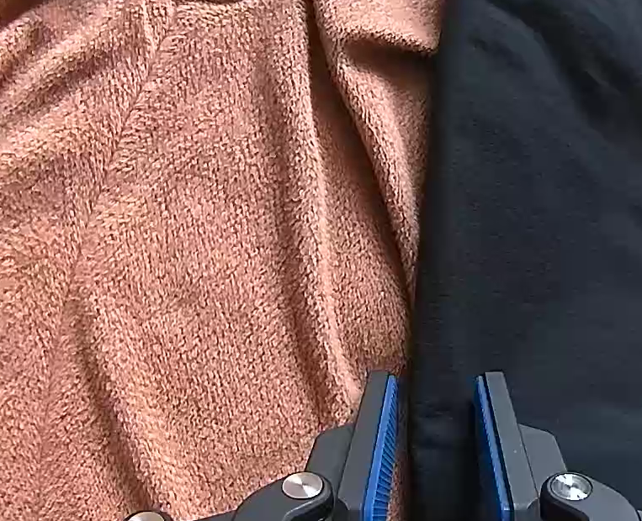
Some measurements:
Q: Can you tell if the point at [411, 120] is more than 0.05 m away from the camera?
A: yes
Q: is there an orange-brown bedspread here
A: yes
